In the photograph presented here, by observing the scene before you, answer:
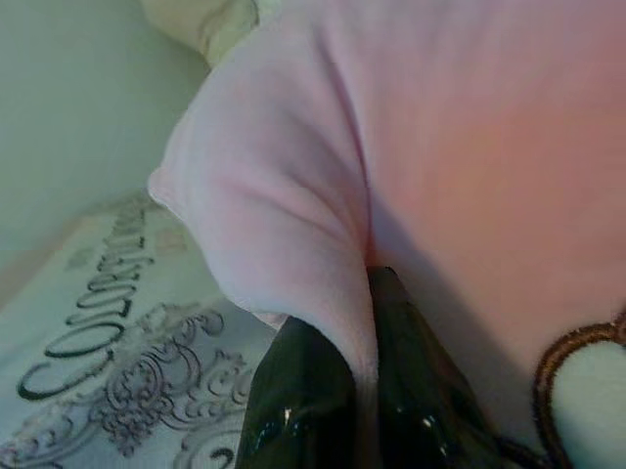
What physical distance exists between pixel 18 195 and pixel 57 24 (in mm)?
388

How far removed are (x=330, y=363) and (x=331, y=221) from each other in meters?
0.037

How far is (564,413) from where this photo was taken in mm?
77

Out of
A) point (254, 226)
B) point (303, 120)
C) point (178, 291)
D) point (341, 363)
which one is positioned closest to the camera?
point (341, 363)

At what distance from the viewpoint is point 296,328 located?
6.7 centimetres

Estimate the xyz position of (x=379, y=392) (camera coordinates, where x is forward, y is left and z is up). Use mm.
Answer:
(62, -10, -24)

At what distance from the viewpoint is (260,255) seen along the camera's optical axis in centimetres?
8.3

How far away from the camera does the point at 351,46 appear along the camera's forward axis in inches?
4.69

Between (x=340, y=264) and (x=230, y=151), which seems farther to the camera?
(x=230, y=151)

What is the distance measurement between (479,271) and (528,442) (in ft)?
0.119

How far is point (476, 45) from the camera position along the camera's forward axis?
111mm

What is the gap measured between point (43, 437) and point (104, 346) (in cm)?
8.9

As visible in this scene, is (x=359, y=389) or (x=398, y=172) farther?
(x=398, y=172)

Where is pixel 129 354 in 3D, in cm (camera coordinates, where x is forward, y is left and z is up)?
(29.5, 13.9, -8.8)

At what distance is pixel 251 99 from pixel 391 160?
4.5cm

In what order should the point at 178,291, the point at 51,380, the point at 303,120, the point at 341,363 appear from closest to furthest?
the point at 341,363 < the point at 303,120 < the point at 51,380 < the point at 178,291

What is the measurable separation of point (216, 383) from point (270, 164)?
19.4 cm

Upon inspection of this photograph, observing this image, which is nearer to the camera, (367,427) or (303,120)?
(367,427)

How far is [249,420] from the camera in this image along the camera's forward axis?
0.061 meters

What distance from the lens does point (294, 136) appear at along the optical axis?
0.359 feet

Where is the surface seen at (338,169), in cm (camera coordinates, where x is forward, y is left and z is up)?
(10.5, -0.6, 1.8)

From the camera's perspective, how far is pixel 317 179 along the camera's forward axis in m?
0.100

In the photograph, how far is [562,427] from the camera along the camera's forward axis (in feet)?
0.250
